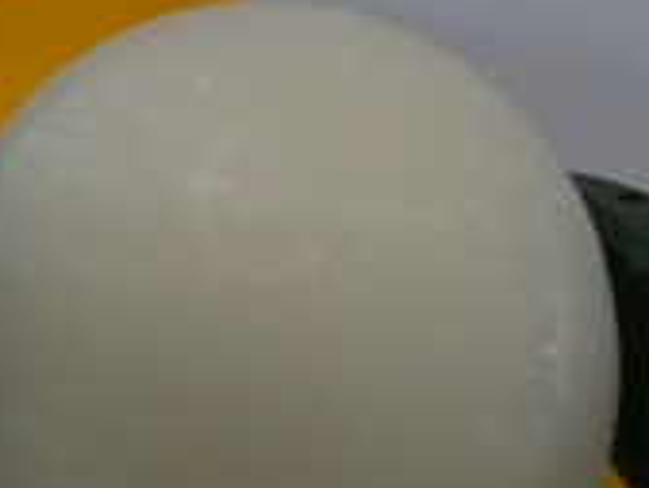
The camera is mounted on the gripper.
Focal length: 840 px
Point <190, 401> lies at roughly 7.2 cm from the camera.
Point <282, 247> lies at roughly 7.2 cm from the camera.
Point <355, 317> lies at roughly 7.3 cm from the camera.
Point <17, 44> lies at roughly 12.8 cm from the camera.
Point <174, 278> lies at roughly 7.1 cm from the camera.
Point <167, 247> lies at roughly 7.2 cm from the camera.
